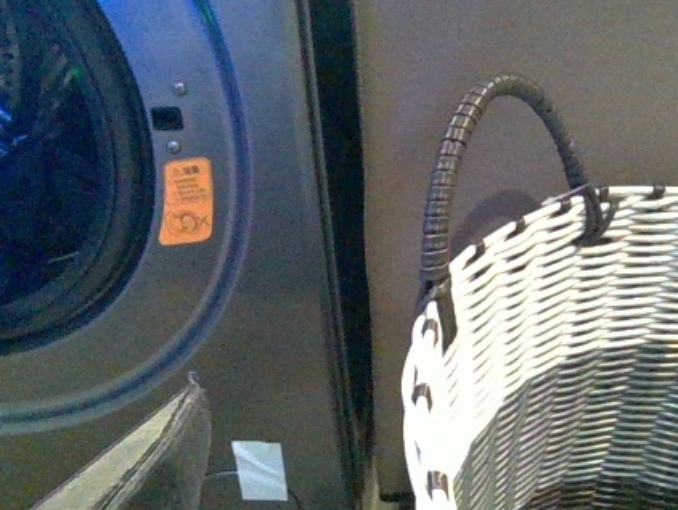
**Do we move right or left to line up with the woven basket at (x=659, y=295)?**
Right, no doubt.

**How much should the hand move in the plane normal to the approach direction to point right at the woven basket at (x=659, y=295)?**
The gripper should go 15.6 cm to the right and 16.0 cm down.

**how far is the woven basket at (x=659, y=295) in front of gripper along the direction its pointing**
About 26.7 cm, forward only.

